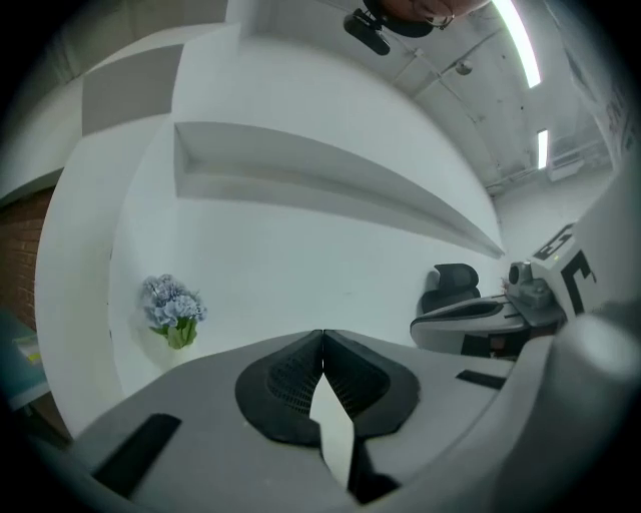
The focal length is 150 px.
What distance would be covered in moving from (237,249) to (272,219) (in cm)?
13.8

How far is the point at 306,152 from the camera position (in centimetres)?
41.7

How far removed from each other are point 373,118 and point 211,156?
67.9cm

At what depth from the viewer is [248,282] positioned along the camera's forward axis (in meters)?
0.389

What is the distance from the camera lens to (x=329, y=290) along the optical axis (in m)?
0.482

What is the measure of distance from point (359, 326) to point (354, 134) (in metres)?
0.680

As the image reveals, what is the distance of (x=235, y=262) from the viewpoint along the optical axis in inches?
15.09

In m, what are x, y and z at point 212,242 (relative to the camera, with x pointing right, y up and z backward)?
(-0.300, 0.035, -0.365)

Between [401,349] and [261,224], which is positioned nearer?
[401,349]

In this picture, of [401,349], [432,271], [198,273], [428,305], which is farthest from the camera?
[432,271]

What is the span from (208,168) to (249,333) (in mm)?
522

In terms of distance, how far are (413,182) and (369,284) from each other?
1.526 ft

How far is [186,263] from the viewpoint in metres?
0.327

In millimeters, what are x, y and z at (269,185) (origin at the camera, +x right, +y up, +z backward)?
(-170, 231, -460)

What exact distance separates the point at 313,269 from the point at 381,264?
0.294 meters

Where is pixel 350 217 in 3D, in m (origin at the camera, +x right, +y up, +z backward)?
(0.110, 0.146, -0.568)

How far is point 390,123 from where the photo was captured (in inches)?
23.11

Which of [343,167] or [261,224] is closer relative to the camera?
[261,224]

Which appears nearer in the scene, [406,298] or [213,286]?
[213,286]

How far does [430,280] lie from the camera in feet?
2.415

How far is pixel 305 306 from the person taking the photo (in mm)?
442

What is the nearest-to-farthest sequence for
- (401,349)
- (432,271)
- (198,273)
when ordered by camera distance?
(401,349) → (198,273) → (432,271)

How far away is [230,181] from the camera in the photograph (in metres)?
0.409
